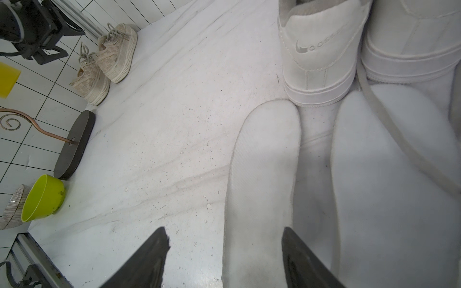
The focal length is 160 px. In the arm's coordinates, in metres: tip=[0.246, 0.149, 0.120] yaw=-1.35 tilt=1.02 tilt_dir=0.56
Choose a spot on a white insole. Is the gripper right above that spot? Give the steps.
White insole: pixel (264, 162)
Going straight down, the gripper lands at: (268, 234)
Error right in the picture ≈ 0.004 m
Error up in the picture ≈ 0.075 m
Picture right, in the arm's axes = (cos(yaw), sin(yaw)) = (cos(-1.35), sin(-1.35)) = (0.219, -0.976)
Picture up, in the arm's axes = (-sin(yaw), cos(yaw)) = (0.976, 0.219)
Move = error right * picture right + error up * picture up = 0.004 * (0.219, -0.976) + 0.075 * (0.976, 0.219) = (0.074, 0.013) m
Target = tip + move = (0.246, 0.149) + (0.074, 0.013) = (0.320, 0.162) m
Length of the move = sqrt(0.074^2 + 0.013^2) = 0.075 m
Lined up (within 0.02 m)? 0.075 >= 0.02, so no
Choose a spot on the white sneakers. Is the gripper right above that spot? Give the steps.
White sneakers: pixel (316, 62)
Going straight down, the gripper lands at: (268, 234)
Error right in the picture ≈ 0.075 m
Error up in the picture ≈ 0.125 m
Picture right, in the arm's axes = (cos(yaw), sin(yaw)) = (cos(-1.35), sin(-1.35)) = (0.219, -0.976)
Picture up, in the arm's axes = (-sin(yaw), cos(yaw)) = (0.976, 0.219)
Move = error right * picture right + error up * picture up = 0.075 * (0.219, -0.976) + 0.125 * (0.976, 0.219) = (0.138, -0.046) m
Target = tip + move = (0.246, 0.149) + (0.138, -0.046) = (0.384, 0.103) m
Length of the move = sqrt(0.138^2 + (-0.046)^2) = 0.145 m
Lined up (within 0.02 m)? 0.145 >= 0.02, so no
